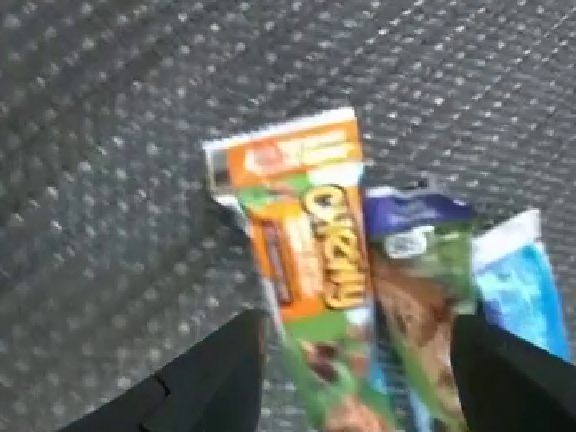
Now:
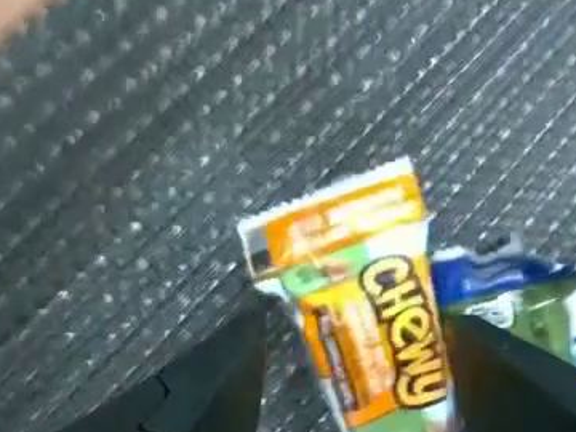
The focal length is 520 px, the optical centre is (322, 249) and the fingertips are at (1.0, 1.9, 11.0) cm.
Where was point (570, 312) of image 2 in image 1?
[476, 250]
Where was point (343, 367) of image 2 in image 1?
[282, 270]
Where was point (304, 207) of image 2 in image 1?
[261, 139]
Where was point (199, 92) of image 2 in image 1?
[180, 34]
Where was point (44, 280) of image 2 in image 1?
[36, 177]
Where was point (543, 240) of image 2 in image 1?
[463, 195]
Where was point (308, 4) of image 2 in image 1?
out of view
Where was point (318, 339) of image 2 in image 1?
[264, 246]
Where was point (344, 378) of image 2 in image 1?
[282, 279]
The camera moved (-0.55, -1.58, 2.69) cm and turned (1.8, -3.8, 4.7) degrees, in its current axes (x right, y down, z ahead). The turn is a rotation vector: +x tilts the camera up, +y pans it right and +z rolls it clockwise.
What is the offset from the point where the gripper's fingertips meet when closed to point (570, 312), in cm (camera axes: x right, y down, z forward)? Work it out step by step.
Match in image 1: (476, 250)
Lens distortion: small
With the camera's turn undone = (476, 250) rotated by (-1.8, 3.8, -4.7) degrees = (515, 252)
Shift in y = 252 − 312 = -60 px
Pixels from centre = 252 − 249 = 3 px
Depth = (focal length × move down − pixels from centre × move ahead) ÷ shift = (520 × (-1.58) − 3 × 2.69) ÷ (-60) = (-821.6 − 8.07) ÷ (-60) = -829.67 ÷ (-60) = 13.8 cm
Right of the camera = (x − centre x) × depth ÷ focal length = (570 − 322) × 13.8 ÷ 520 = 6.6 cm
Down from the camera = (y − centre y) × depth ÷ focal length = (312 − 249) × 13.8 ÷ 520 = 1.7 cm
From the fingertips = (right, down, depth) − fingertips = (6.6, 1.7, 13.8) − (1.0, 1.9, 11.0) = (5.6, -0.2, 2.8) cm
Would closing now pinch that exact spot? no
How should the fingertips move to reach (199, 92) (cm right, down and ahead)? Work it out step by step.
Match in image 1: (180, 34)
Lens distortion: small
With the camera's turn undone = (180, 34) rotated by (-1.8, 3.8, -4.7) degrees = (202, 67)
Shift in y = 67 − 92 = -25 px
Pixels from centre = 67 − 249 = -182 px
Depth = (focal length × move down − pixels from centre × move ahead) ÷ shift = (520 × (-1.58) − (-182) × 2.69) ÷ (-25) = (-821.6 − (-489.58)) ÷ (-25) = -332.02 ÷ (-25) = 13.3 cm
Right of the camera = (x − centre x) × depth ÷ focal length = (199 − 322) × 13.3 ÷ 520 = -3.1 cm
Down from the camera = (y − centre y) × depth ÷ focal length = (92 − 249) × 13.3 ÷ 520 = -4.0 cm
From the fingertips = (right, down, depth) − fingertips = (-3.1, -4.0, 13.3) − (1.0, 1.9, 11.0) = (-4.1, -5.9, 2.3) cm
Would closing now pinch that exact spot? no
